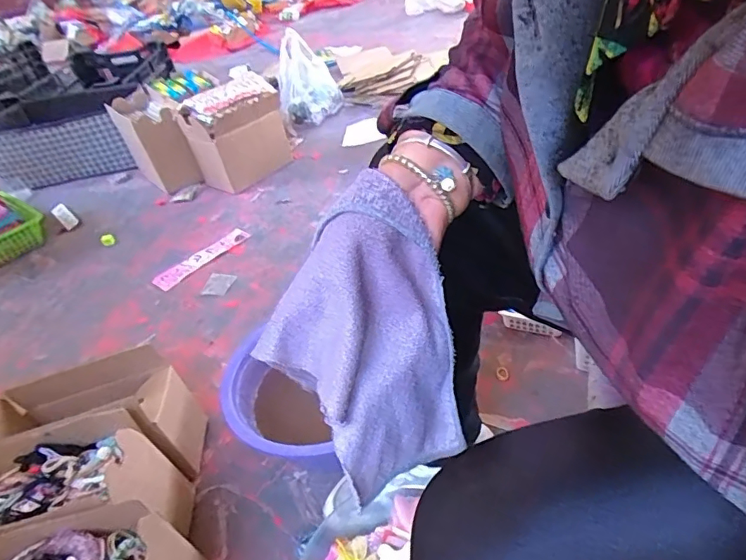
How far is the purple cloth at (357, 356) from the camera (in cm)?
33.9
